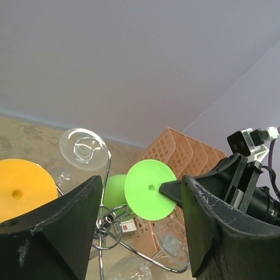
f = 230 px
### How far apart are the point at (234, 131) and the point at (220, 159) in real space, point to point?
A. 16.0 inches
B. 11.3 inches
C. 7.9 inches
D. 5.6 inches
D

### Identify whichever of the point at (50, 92) and the point at (100, 10) lies farther from the camera.
A. the point at (50, 92)
B. the point at (100, 10)
A

### distance camera the point at (220, 159)
A. 52.5 inches
B. 33.9 inches
B

### From where this photo was taken, how far away is the point at (234, 131)?
A. 35.9 inches
B. 22.1 inches
A

### What distance separates the point at (167, 20) from the camera?
A. 25.8 inches
B. 76.9 inches
C. 44.6 inches
A

